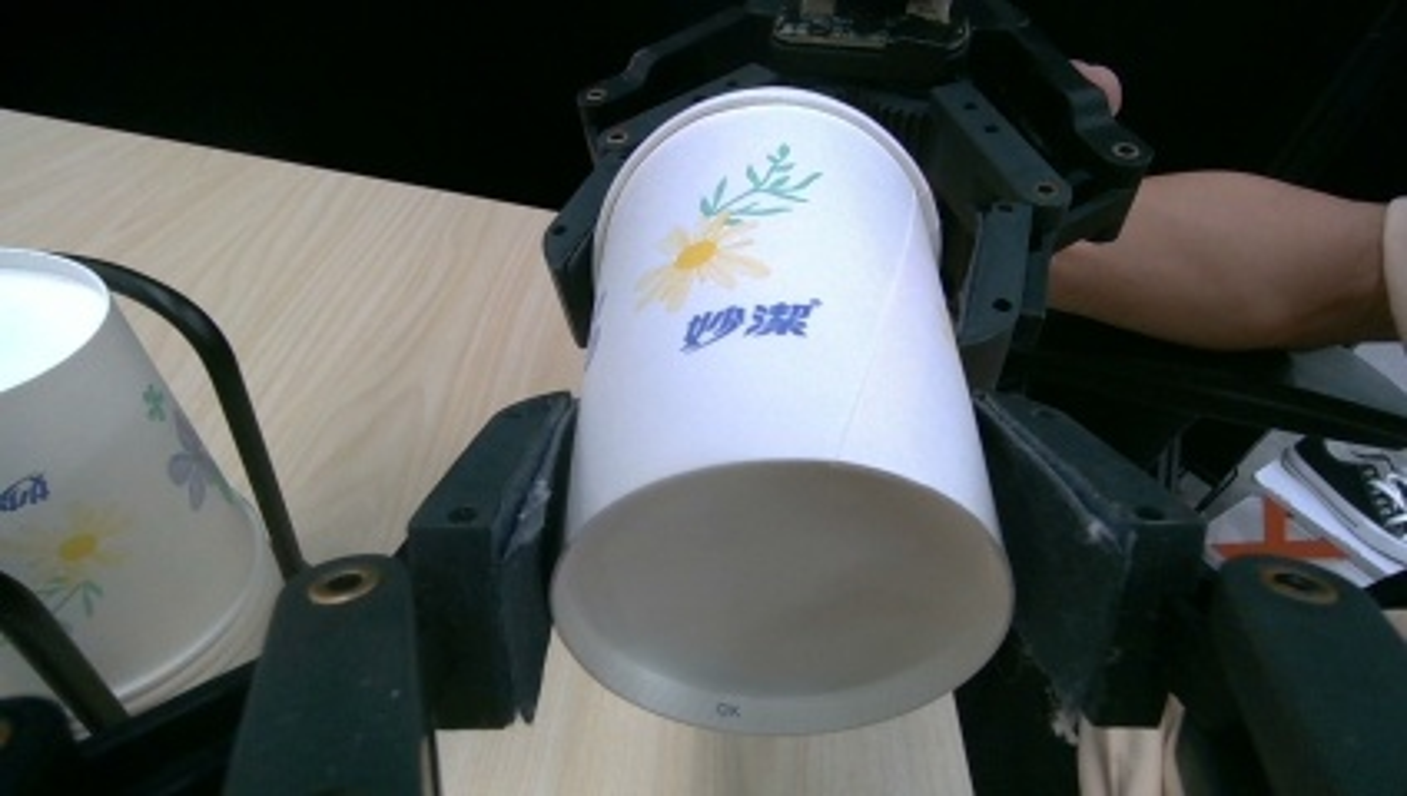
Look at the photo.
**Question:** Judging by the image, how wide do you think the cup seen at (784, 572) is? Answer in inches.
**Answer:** 1.8 in

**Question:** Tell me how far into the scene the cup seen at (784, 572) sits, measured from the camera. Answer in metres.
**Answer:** 0.076 m

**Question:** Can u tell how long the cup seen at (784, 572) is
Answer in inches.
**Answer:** 3.5 in

